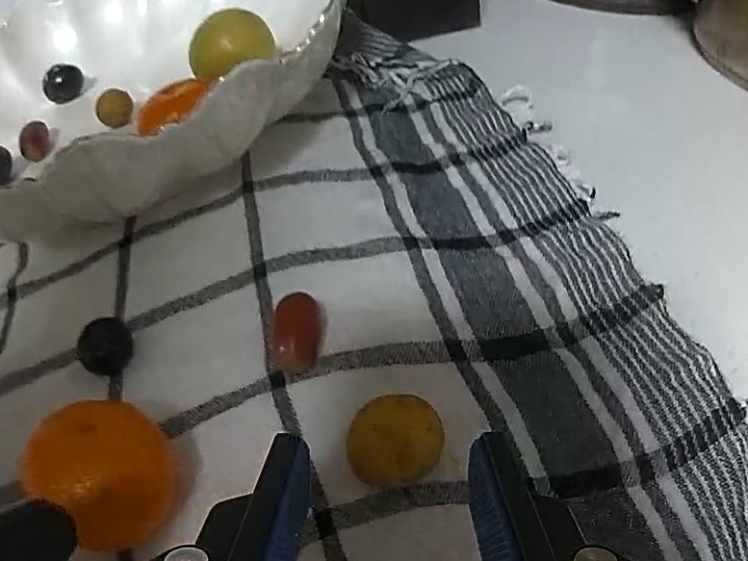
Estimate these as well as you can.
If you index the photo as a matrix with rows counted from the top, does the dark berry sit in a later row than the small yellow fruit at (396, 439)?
no
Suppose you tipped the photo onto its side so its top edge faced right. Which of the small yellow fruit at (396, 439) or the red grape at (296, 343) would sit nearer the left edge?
the small yellow fruit
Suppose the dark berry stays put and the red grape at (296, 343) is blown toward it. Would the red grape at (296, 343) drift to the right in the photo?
no
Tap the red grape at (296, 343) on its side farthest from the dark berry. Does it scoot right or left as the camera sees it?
left
